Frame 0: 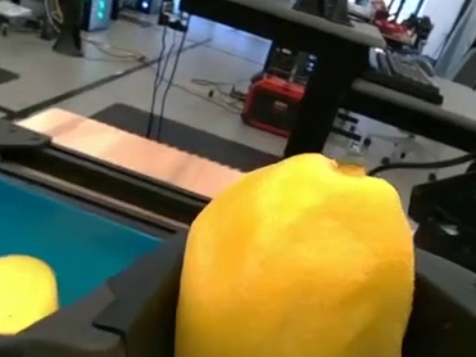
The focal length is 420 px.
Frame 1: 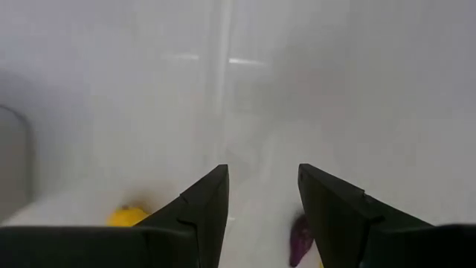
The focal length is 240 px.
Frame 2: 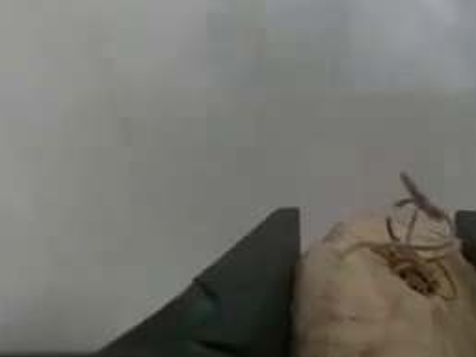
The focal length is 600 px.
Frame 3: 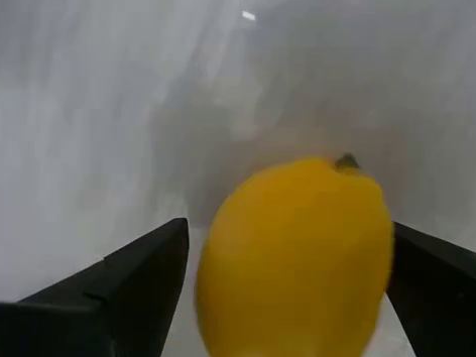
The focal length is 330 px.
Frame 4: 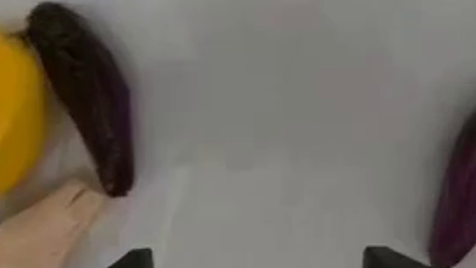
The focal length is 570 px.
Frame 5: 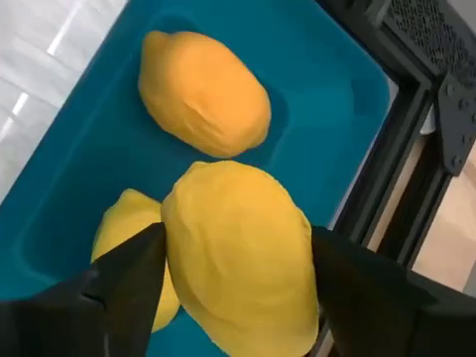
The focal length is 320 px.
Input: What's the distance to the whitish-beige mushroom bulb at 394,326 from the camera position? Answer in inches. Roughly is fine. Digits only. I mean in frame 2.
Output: 3
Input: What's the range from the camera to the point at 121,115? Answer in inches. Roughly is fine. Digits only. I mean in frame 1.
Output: 9
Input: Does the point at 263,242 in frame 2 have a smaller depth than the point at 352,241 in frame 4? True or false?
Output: true
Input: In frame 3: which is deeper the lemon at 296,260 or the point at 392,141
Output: point at 392,141
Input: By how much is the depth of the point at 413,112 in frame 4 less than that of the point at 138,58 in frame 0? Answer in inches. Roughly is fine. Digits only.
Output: 141
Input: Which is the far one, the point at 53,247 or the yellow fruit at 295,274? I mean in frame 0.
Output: point at 53,247
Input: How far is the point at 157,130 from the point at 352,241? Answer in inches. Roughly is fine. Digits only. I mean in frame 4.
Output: 3
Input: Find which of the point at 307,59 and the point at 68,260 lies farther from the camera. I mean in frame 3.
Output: point at 68,260
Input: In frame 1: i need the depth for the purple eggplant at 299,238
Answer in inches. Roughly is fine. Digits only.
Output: 8
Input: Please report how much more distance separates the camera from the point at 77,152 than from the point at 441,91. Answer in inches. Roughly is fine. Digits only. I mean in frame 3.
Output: 1
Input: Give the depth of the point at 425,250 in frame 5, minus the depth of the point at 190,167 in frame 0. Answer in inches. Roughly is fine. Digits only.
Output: -4
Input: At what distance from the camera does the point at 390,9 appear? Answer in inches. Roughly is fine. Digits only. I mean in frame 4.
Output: 7
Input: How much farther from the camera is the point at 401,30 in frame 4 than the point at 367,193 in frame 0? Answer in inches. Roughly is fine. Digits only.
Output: 4
